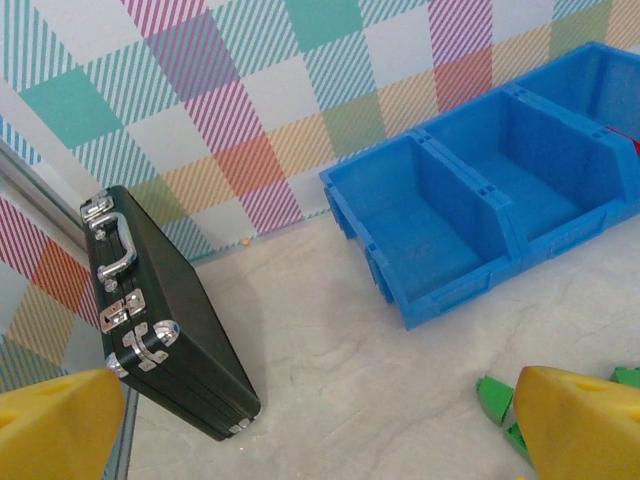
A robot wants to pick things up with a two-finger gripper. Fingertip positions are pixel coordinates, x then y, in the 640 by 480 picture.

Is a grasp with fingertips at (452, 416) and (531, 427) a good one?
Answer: No

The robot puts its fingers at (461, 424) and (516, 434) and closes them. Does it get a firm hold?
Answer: No

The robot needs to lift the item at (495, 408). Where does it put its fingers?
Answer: [[464, 398], [518, 410]]

